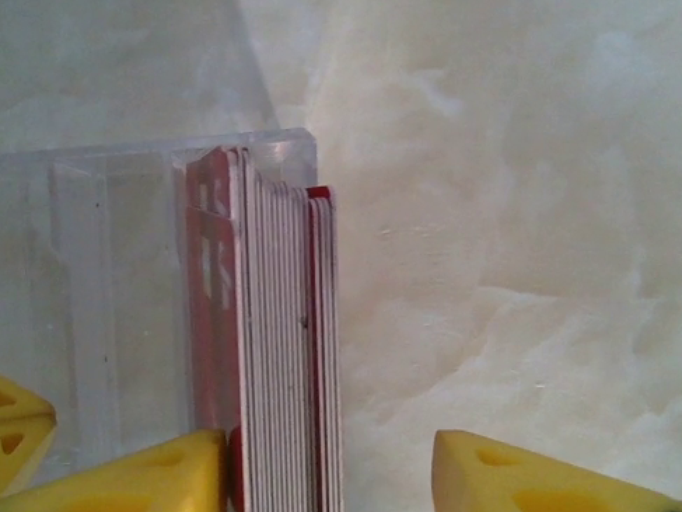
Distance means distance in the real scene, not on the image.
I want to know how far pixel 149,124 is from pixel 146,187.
0.8 inches
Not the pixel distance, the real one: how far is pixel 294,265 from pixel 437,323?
3.5 inches
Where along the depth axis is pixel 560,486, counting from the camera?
2.8 inches
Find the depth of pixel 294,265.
3.5 inches
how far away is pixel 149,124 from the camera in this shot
7.0 inches
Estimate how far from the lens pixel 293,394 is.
3.4 inches
